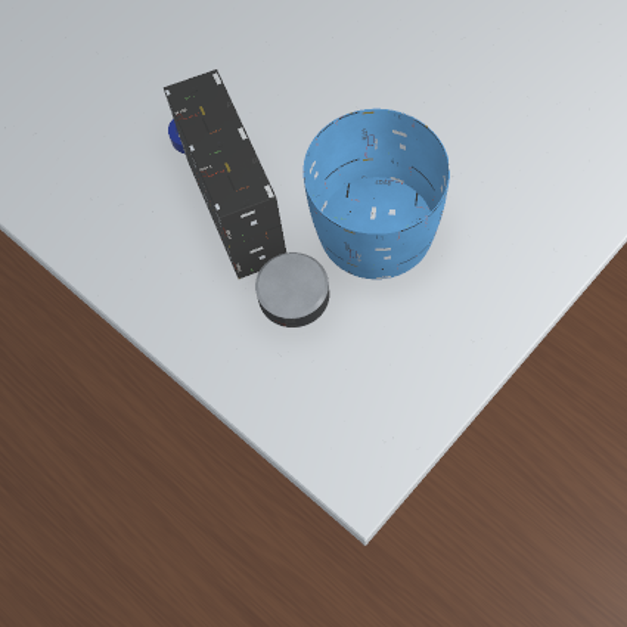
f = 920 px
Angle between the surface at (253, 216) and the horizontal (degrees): 90°
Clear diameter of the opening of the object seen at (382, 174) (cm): 16 centimeters
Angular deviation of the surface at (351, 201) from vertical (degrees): 90°
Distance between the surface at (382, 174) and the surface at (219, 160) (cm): 23 centimeters
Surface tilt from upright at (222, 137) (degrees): 90°
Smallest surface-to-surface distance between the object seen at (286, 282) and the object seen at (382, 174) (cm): 2 centimeters
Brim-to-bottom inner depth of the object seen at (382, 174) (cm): 12 centimeters
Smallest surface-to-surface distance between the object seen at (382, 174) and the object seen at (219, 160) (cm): 4 centimeters
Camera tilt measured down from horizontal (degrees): 65°
